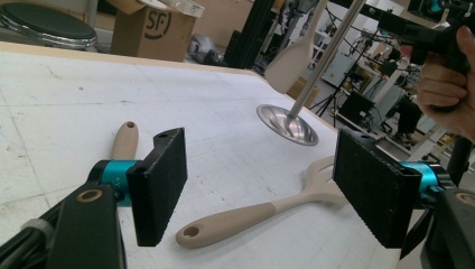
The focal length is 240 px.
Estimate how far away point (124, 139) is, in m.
0.25
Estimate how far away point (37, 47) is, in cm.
36.1
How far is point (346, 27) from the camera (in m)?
0.42
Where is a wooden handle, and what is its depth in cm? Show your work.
Position in the image: (126, 142)
Edges: (116, 139), (136, 143)
Size in pixels = sqrt((136 - 116)**2 + (143 - 139)**2) = 20 px
True size ~ 2.1 cm
Depth = focal length * true size / size in pixels = 240 * 2.1 / 20 = 25.2 cm
